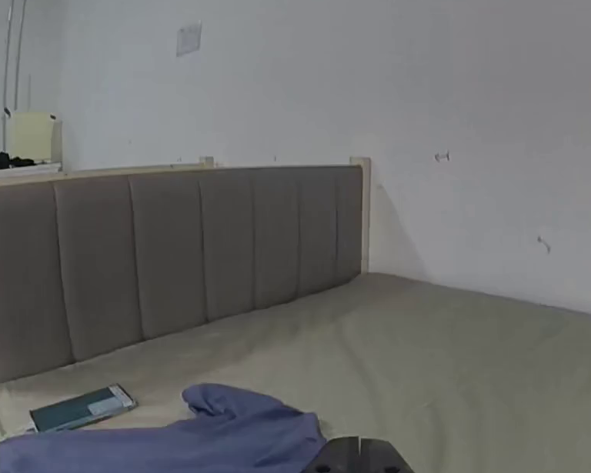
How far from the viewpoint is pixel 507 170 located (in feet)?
3.68

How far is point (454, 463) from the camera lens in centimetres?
47.4

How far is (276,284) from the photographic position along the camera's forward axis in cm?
115.9

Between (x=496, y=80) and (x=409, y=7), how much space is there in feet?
1.29

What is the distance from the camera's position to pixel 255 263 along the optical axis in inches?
43.14

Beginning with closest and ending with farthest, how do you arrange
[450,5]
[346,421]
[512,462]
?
[512,462]
[346,421]
[450,5]

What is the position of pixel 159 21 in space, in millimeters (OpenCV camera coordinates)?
(-809, -1237, 2291)

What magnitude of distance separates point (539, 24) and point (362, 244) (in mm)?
880

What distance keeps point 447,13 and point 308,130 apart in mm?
656

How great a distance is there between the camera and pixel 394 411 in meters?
0.61

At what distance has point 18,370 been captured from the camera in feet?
2.27

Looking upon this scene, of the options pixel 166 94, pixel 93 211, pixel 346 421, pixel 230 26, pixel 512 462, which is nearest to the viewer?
pixel 512 462

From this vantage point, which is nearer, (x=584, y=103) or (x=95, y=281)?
(x=95, y=281)

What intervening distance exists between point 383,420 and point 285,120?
4.356ft

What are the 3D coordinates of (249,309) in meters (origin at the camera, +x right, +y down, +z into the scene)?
(-0.118, 0.184, 1.100)

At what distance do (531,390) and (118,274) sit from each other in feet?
2.60

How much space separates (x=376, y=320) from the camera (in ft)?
3.23

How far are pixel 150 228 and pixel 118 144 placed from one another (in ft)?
7.15

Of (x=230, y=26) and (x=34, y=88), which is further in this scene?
(x=34, y=88)

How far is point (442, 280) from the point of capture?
130.3 cm

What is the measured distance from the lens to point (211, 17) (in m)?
1.96

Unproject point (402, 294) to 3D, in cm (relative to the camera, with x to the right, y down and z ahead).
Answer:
(29.5, 16.1, 117.8)

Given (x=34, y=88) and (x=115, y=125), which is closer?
(x=115, y=125)
